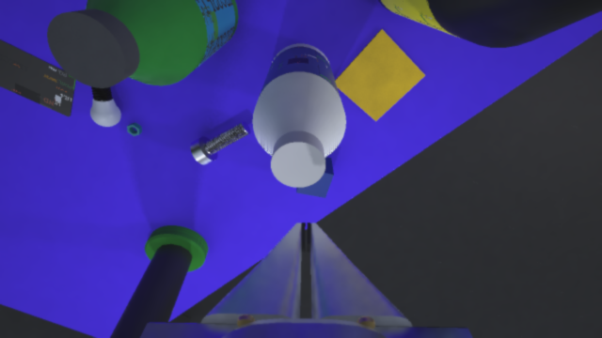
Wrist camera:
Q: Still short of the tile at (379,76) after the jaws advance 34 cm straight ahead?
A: no
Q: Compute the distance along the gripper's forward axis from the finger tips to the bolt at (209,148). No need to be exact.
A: 17 cm
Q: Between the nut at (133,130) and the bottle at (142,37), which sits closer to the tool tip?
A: the bottle
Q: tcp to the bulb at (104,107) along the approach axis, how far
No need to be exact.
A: 17 cm
